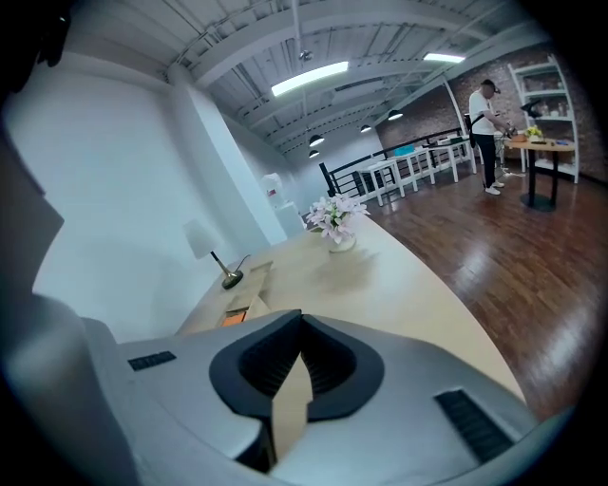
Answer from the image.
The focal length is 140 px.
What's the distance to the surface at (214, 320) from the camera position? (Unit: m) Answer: 0.483 m
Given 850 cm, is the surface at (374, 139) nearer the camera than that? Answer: yep
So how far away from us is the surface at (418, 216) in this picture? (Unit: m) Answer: 1.565 m
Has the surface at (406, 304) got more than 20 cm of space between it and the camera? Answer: yep
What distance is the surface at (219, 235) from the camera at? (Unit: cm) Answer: 107.4 cm
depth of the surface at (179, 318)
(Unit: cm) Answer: 54.2 cm
